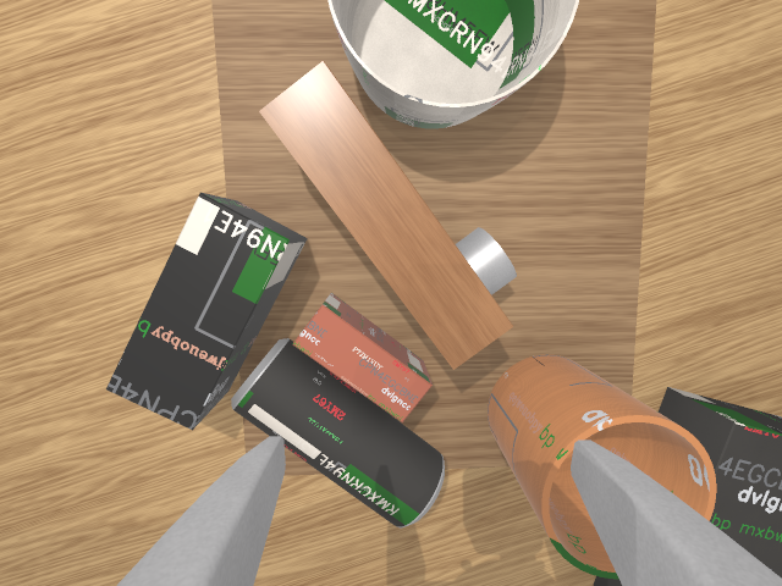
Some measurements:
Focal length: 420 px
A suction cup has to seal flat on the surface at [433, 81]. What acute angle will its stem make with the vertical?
about 0 degrees
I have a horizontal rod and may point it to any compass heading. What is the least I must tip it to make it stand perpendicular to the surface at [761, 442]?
about 90 degrees
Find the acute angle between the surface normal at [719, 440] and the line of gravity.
about 89 degrees
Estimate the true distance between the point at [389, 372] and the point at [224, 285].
about 10.2 cm
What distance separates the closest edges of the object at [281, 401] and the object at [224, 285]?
about 0.8 cm
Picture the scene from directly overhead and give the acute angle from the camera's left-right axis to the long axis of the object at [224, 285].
about 61 degrees
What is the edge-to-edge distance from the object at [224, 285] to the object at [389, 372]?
about 2.6 cm
